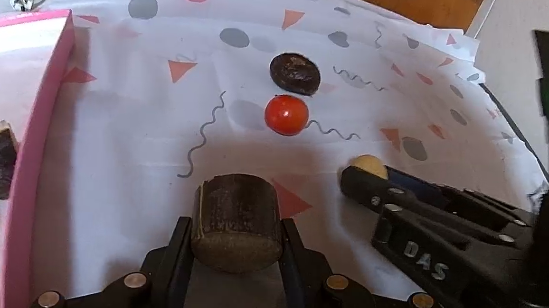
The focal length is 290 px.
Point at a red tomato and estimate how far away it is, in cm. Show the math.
Position in the image: (285, 114)
Opposite edges: (265, 108), (307, 122)
Apparent span = sqrt((307 - 265)^2 + (122 - 108)^2) = 44 px
Physical span: about 2.9 cm
Distance from the camera = focal length * physical span / apparent span = 290 * 2.9 / 44 = 19.1 cm
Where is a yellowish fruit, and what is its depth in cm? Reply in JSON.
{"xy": [370, 163], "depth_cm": 16.9}
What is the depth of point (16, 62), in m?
0.178
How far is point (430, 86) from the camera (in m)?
0.336
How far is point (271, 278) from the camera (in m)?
0.124
